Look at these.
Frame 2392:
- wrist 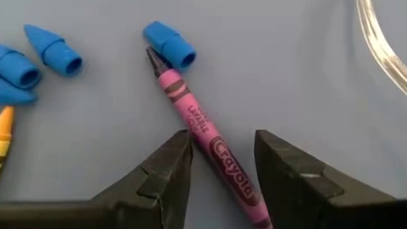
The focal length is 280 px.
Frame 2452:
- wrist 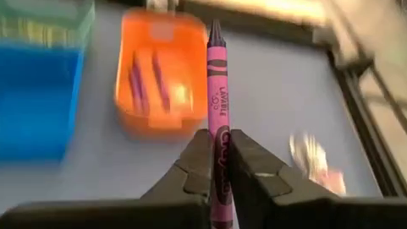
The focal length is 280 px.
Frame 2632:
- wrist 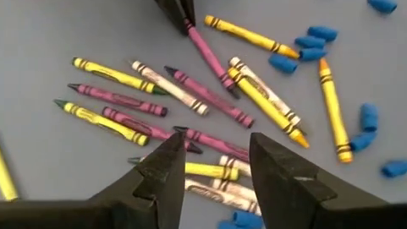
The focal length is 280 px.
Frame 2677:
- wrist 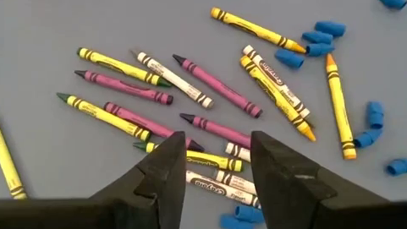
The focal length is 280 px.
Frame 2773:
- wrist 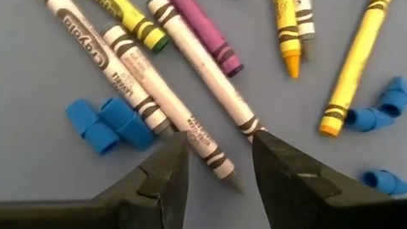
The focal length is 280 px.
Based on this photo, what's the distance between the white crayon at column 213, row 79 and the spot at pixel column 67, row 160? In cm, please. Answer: 6.8
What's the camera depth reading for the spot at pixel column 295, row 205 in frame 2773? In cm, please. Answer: 7.3
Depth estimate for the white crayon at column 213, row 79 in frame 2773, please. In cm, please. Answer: 11.7
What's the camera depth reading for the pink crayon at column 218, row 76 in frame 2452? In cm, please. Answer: 10.3
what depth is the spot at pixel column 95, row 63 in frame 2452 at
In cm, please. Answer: 35.2
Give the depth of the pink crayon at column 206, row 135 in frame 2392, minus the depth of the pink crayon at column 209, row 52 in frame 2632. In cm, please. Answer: -14.4
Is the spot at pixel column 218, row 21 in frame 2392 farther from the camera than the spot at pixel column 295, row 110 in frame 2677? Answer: No.
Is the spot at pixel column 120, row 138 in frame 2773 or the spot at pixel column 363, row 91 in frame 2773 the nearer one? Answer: spot at pixel column 120, row 138 in frame 2773
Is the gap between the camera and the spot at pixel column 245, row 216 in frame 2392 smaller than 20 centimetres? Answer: Yes.
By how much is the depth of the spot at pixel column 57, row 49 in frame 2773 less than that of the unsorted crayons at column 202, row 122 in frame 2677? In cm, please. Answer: 12.1
